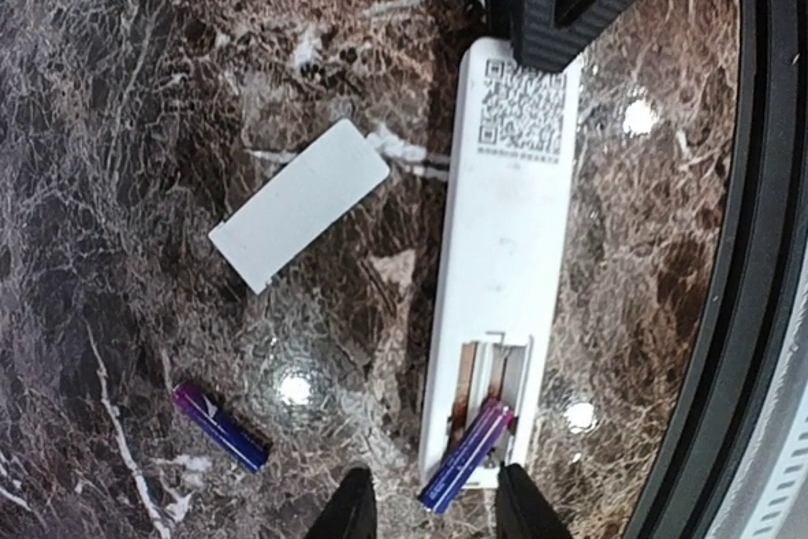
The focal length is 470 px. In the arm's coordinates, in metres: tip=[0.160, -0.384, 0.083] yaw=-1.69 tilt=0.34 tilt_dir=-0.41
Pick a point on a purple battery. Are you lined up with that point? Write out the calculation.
Purple battery: at (189, 398)
Going straight down, the gripper lands at: (415, 373)
Error right in the picture ≈ -0.083 m
Error up in the picture ≈ -0.007 m
Picture right, in the arm's axes = (cos(yaw), sin(yaw)) = (cos(-1.69), sin(-1.69)) = (-0.119, -0.993)
Picture up, in the arm's axes = (-sin(yaw), cos(yaw)) = (0.993, -0.119)
Move = error right × picture right + error up × picture up = -0.083 × (-0.119, -0.993) + (-0.007) × (0.993, -0.119) = (0.003, 0.083) m
Goal = tip + move = (0.160, -0.384) + (0.003, 0.083) = (0.163, -0.301) m
Distance to move = √(0.003² + 0.083²) = 0.083 m
Lined up (within 0.02 m)? 0.083 ≥ 0.02, so no
